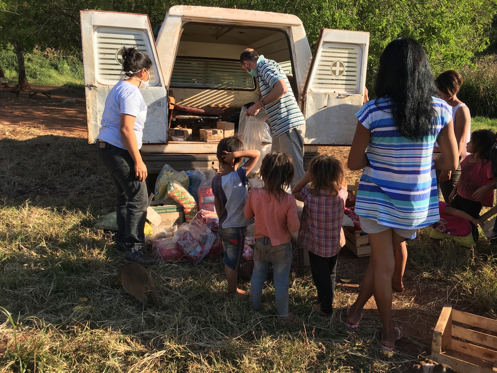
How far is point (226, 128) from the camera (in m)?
5.699
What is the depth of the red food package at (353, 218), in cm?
435.2
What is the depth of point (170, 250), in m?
3.857
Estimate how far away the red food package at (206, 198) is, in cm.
455.1
